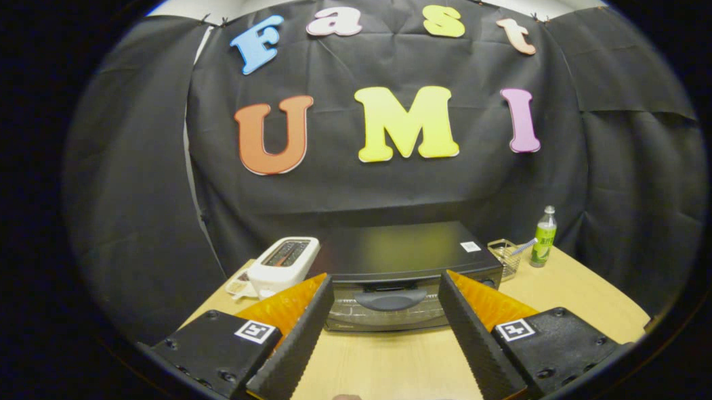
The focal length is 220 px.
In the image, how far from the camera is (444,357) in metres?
0.265

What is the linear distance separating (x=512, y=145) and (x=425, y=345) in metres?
0.767

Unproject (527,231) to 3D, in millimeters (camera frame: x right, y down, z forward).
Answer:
(673, 152, 681)

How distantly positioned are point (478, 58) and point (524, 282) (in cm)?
94.4

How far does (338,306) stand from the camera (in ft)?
1.045

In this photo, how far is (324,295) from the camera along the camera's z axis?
127 millimetres

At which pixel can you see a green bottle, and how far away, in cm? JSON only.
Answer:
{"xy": [544, 238], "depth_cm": 41.3}

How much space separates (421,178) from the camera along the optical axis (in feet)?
2.255

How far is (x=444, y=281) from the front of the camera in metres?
0.129

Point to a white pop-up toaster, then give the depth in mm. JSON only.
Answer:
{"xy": [283, 264], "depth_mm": 414}

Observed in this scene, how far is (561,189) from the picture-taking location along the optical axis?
633 millimetres

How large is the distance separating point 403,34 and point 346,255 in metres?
0.938

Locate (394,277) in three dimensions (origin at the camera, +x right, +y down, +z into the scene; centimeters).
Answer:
(5.2, 12.6, 29.4)

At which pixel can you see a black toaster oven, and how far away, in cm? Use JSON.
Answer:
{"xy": [403, 257], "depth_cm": 34.5}

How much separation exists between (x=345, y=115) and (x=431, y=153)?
32.6 cm

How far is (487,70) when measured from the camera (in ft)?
2.032

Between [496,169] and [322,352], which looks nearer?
[322,352]

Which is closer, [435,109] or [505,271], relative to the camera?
[505,271]

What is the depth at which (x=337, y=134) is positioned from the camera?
0.708 metres

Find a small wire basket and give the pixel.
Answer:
(507, 255)

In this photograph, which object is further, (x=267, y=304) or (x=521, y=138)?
(x=521, y=138)
